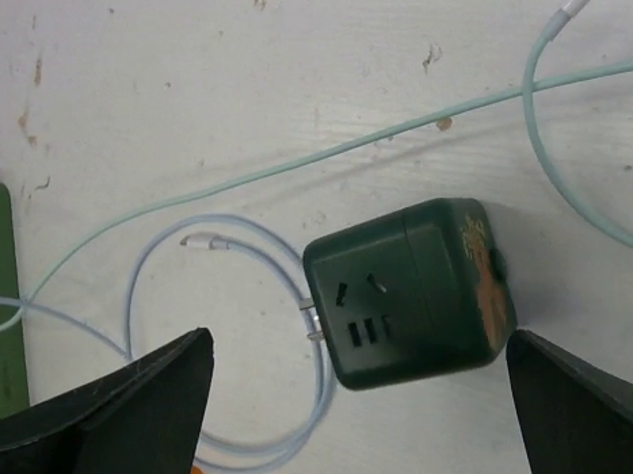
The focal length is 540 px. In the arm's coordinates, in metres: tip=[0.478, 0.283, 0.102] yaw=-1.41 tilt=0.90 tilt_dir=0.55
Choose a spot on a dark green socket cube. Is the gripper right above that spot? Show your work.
Dark green socket cube: at (410, 287)
Where the gripper would land: (398, 328)
Error right in the picture ≈ 0.004 m
Error up in the picture ≈ 0.013 m
Picture right, in the arm's axes = (cos(yaw), sin(yaw)) = (cos(-1.41), sin(-1.41)) = (0.160, -0.987)
Picture up, in the arm's axes = (-sin(yaw), cos(yaw)) = (0.987, 0.160)
Move = error right × picture right + error up × picture up = 0.004 × (0.160, -0.987) + 0.013 × (0.987, 0.160) = (0.013, -0.002) m
Target = tip + move = (0.478, 0.283) + (0.013, -0.002) = (0.491, 0.281) m
Length of the move = √(0.013² + (-0.002)²) = 0.013 m
Lined up (within 0.02 m)? 0.013 < 0.02, so yes
